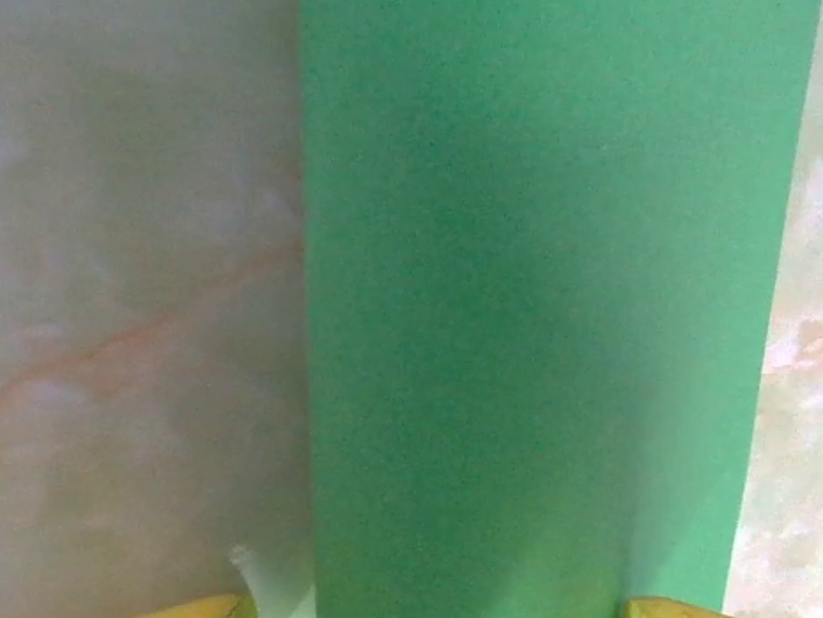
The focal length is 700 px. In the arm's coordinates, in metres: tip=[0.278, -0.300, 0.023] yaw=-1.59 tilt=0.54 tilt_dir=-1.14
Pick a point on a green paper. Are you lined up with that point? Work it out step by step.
Green paper: pixel (549, 131)
Spot straight below the gripper: (434, 583)
Error right in the image: about 0.017 m
Error up in the image: about 0.060 m
Image right, in the arm's axes = (cos(yaw), sin(yaw)) = (cos(-1.59), sin(-1.59)) = (-0.019, -1.000)
Image up, in the arm's axes = (-sin(yaw), cos(yaw)) = (1.000, -0.019)
Move = error right * image right + error up * image up = 0.017 * (-0.019, -1.000) + 0.060 * (1.000, -0.019) = (0.060, -0.018) m
New position = tip + move = (0.278, -0.300) + (0.060, -0.018) = (0.338, -0.318) m
Length of the move = sqrt(0.060^2 + (-0.018)^2) = 0.063 m
Lined up (within 0.02 m)? 0.063 >= 0.02, so no
